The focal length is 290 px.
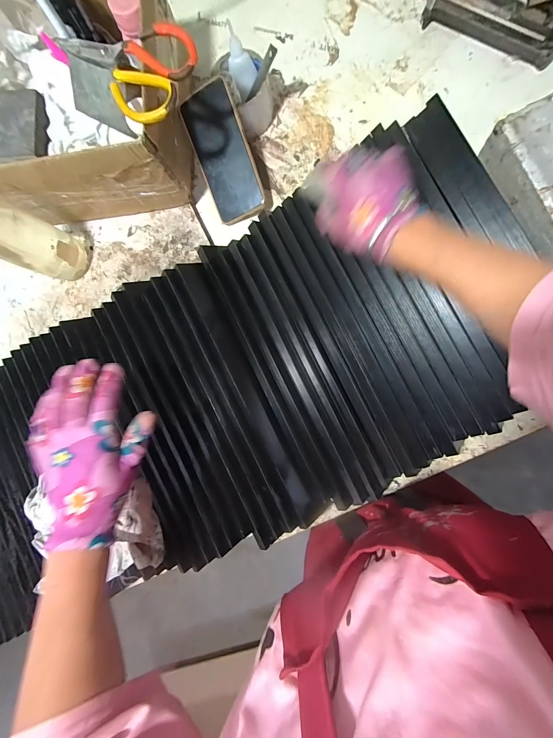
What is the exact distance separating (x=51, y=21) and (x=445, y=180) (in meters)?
0.552

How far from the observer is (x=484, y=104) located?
15.99 inches

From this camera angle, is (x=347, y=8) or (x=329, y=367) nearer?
(x=329, y=367)

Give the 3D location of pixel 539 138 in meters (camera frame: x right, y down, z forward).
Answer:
(0.301, -0.263, 0.328)

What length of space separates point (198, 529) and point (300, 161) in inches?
22.19

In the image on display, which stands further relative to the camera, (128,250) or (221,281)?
(128,250)

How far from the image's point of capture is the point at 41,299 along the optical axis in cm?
50.7

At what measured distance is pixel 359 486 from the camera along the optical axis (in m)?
0.368

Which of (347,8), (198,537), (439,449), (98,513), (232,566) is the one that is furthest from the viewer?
(232,566)

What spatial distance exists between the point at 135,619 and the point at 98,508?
191.3cm

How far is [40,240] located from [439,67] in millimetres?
623

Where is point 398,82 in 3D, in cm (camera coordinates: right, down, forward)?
(18.0, -42.3, 42.3)

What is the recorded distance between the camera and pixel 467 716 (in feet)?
0.480

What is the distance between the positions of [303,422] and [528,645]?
265 millimetres

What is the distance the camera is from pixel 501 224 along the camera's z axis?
0.348m

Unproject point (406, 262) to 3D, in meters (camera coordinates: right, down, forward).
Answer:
(0.127, -0.104, 0.281)

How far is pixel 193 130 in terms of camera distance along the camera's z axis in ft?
1.362

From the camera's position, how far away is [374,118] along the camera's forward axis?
1.407 ft

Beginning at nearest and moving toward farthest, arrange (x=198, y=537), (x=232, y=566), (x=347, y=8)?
(x=198, y=537)
(x=347, y=8)
(x=232, y=566)

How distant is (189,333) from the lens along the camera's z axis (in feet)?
1.319

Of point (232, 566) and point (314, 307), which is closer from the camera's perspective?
point (314, 307)

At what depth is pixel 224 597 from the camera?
148.3 centimetres

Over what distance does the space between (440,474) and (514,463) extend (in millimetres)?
212
